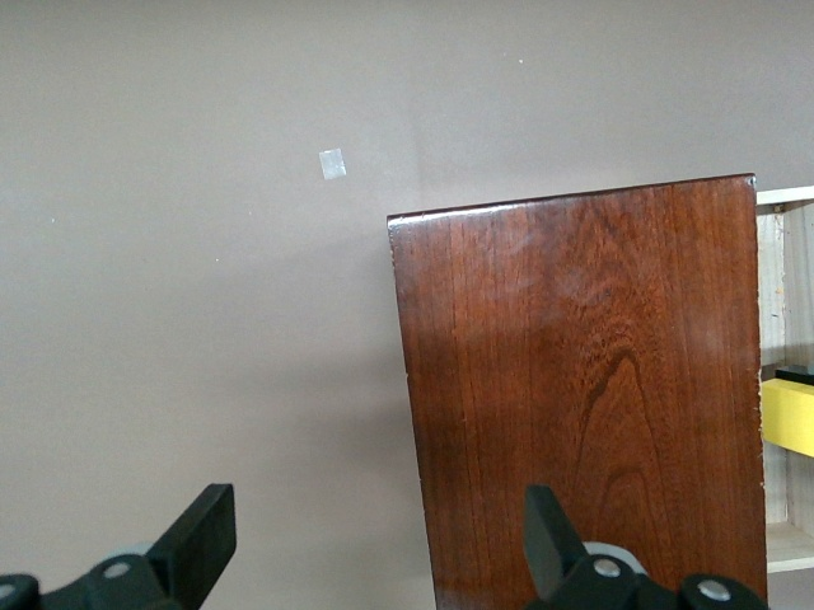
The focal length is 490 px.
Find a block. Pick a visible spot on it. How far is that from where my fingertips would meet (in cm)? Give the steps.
Where the fingertips would meet: pixel (380, 496), depth ≈ 16.4 cm
Block: pixel (787, 416), depth ≈ 40.0 cm
Ahead = object depth - fingertip depth = 40.0 - 16.4 = 23.6 cm
Right of the fingertips ≈ 31.9 cm
Down from the fingertips ≈ 2.4 cm
Straight-line distance = √(ahead² + right² + down²) = √(23.6² + 31.9² + 2.4²) = 39.8 cm
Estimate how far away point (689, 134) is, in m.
0.534
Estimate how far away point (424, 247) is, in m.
0.341
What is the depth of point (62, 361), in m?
0.560
